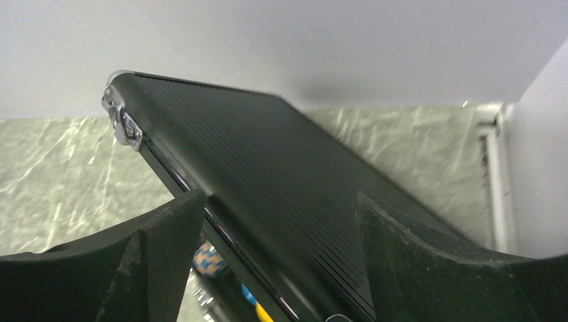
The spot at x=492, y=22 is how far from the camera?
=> Its depth is about 24.8 centimetres.
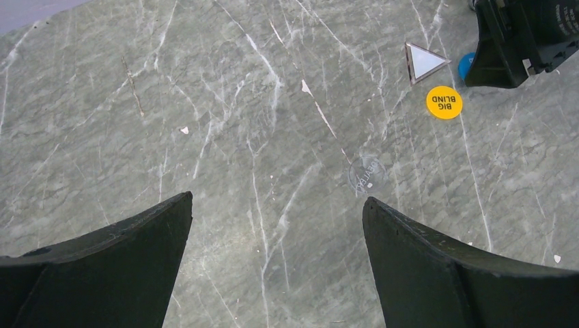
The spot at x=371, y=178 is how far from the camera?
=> Its depth is about 38.5 centimetres.
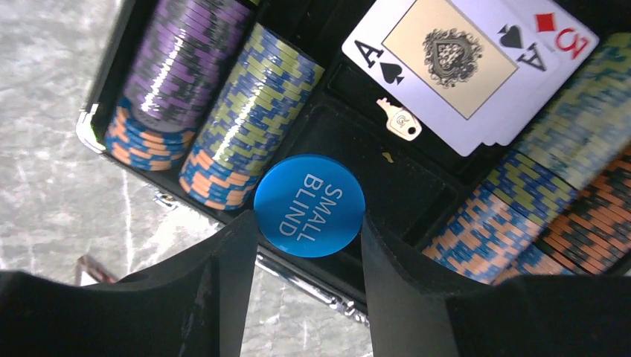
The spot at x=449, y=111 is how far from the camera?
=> Its depth is about 16.5 centimetres.
